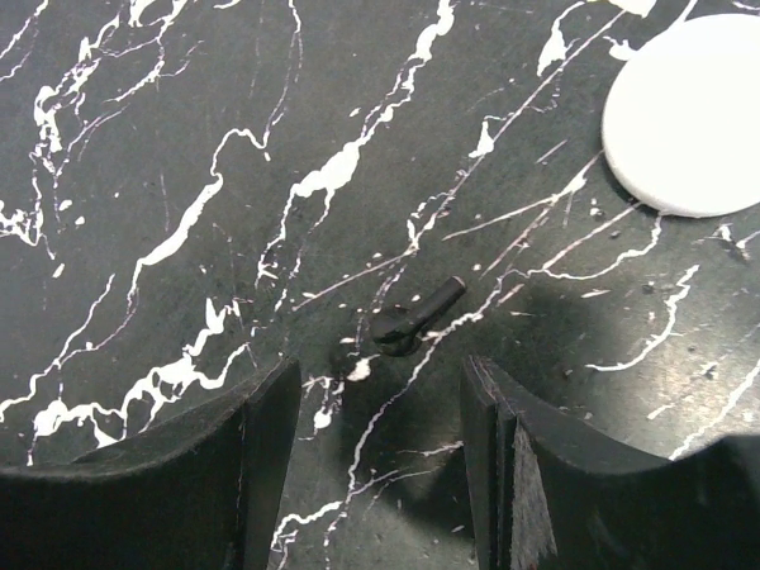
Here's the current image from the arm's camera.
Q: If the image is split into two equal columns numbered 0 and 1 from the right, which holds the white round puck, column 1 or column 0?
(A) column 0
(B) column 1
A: A
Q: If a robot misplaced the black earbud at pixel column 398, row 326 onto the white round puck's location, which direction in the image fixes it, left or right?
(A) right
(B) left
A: B
